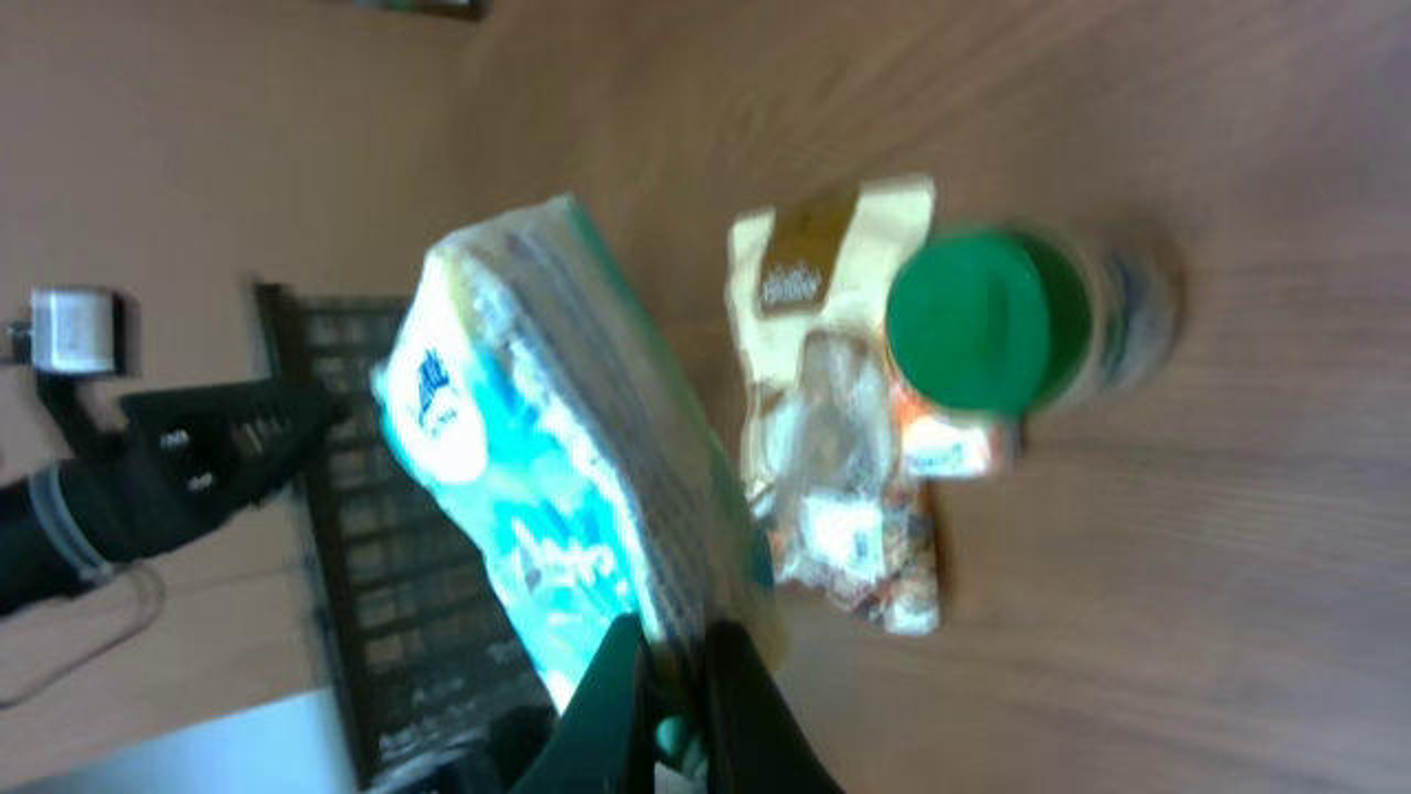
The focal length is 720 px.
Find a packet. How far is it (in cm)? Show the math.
Location: (545, 428)
Endpoints: (437, 245), (694, 672)
Span in pixels = √((694 − 437)² + (672 − 245)²) = 498 px
Real span ≈ 6.1 cm
Distance = focal length × real span ÷ span in pixels = 720 × 6.1 ÷ 498 = 8.8 cm
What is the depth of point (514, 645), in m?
0.585
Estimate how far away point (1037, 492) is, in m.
0.315
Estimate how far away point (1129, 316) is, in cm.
23.4
